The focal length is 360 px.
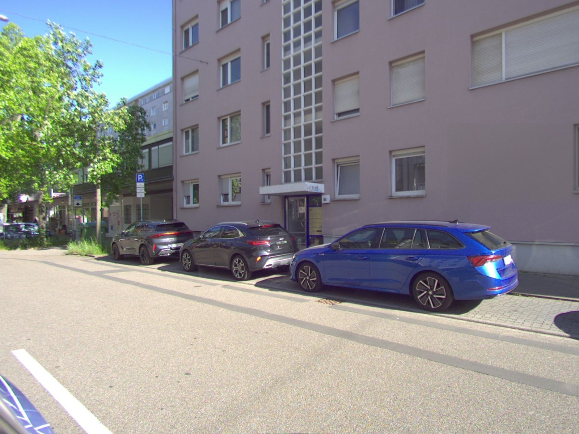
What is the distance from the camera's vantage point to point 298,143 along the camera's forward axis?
15281 mm

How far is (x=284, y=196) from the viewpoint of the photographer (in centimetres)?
1449

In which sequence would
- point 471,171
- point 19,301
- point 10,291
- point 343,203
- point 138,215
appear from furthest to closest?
point 138,215
point 343,203
point 471,171
point 10,291
point 19,301

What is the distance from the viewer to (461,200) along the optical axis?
9719 millimetres

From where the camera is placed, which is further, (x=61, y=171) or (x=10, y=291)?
(x=61, y=171)

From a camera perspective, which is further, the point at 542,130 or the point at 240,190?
the point at 240,190

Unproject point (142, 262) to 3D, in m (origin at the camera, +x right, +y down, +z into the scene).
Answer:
(-5.31, 1.59, 13.24)

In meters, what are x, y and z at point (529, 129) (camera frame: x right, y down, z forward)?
(5.88, -2.08, 8.69)

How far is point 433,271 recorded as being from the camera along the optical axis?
235 inches

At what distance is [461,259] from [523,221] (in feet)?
14.3

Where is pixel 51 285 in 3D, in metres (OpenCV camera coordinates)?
(-5.82, 1.63, 9.01)

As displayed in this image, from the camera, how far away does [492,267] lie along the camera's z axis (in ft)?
18.1

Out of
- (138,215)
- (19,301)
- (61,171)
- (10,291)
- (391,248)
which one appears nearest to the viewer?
(391,248)

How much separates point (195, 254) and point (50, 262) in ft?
27.9

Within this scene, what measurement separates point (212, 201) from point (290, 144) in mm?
5353

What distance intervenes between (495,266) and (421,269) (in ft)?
3.62

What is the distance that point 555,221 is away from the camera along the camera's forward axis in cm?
830

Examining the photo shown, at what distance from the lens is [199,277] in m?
10.2

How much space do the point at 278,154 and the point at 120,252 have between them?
7553mm

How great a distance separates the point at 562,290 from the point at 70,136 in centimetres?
2028

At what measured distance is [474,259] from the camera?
5.58 metres

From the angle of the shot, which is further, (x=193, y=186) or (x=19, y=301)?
(x=193, y=186)

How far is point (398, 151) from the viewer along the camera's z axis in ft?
36.7
